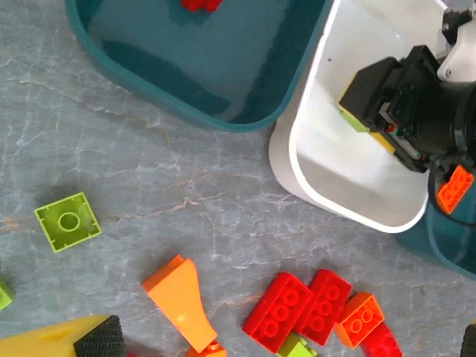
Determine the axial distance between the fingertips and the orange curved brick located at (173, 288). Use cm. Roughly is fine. 16 cm
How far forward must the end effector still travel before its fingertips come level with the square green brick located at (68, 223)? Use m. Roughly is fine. 0.16 m
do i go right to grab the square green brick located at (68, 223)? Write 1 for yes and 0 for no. 0
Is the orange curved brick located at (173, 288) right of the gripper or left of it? Left
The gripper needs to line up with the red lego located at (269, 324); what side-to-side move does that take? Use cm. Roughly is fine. Left by 2 cm
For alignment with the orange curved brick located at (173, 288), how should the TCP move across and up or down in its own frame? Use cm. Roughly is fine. Left by 9 cm and down by 12 cm
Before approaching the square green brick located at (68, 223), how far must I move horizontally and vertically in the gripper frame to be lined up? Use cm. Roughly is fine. Left by 15 cm and down by 7 cm
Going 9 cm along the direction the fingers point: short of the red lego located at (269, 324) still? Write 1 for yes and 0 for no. 1
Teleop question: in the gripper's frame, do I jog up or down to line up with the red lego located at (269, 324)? Down
